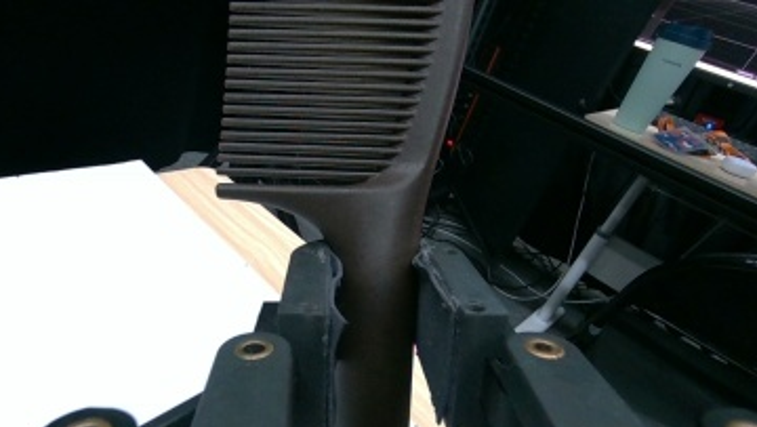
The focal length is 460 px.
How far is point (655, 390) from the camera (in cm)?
75.5
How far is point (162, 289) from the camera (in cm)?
36.0
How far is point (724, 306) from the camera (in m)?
0.550
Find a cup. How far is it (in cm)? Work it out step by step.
Pixel: (682, 47)
Endpoints: (644, 64), (676, 87)
Size in pixels = sqrt((676 - 644)**2 + (87 - 64)**2) = 39 px
Physical size ~ 7.7 cm
Distance from the camera = focal length * physical size / size in pixels = 460 * 7.7 / 39 = 90.8 cm
